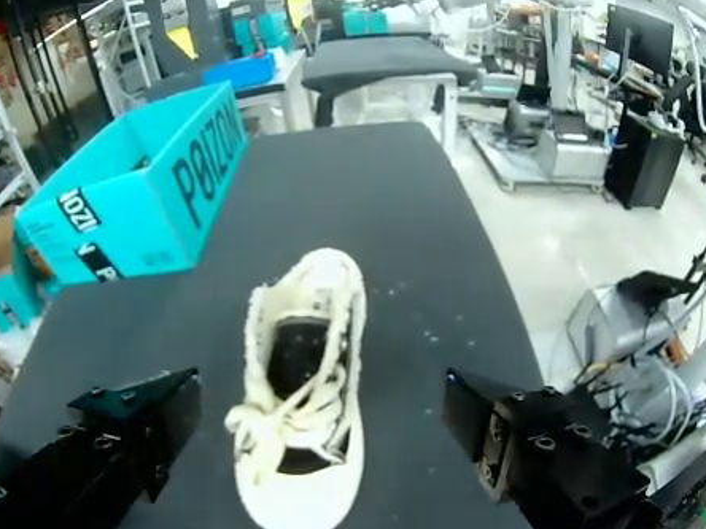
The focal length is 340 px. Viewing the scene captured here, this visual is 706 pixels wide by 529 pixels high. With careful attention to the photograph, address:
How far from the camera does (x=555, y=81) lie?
148.5cm

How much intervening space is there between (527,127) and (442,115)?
1.049 m

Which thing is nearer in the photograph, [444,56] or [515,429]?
[515,429]

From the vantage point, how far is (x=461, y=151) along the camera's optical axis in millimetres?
2097

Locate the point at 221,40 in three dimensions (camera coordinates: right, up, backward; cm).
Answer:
(-65.8, 117.7, -137.3)

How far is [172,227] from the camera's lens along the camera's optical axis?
0.365m

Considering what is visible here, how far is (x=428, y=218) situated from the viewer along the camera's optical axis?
448mm

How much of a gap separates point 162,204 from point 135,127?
46.3cm

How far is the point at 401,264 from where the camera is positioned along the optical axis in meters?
0.392

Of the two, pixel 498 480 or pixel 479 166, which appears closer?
pixel 498 480

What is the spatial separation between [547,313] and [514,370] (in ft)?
3.478

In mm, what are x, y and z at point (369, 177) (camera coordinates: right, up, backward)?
(29, 143, -539)

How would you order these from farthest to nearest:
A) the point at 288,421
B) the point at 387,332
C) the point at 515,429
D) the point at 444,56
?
the point at 444,56
the point at 387,332
the point at 288,421
the point at 515,429

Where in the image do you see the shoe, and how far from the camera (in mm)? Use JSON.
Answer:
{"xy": [299, 401], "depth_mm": 199}

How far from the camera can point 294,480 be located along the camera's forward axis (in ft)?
0.595

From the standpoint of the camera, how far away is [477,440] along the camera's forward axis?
0.273 ft

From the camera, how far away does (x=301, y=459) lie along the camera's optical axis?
188 mm

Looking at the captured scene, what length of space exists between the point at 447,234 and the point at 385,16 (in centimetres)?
257.9
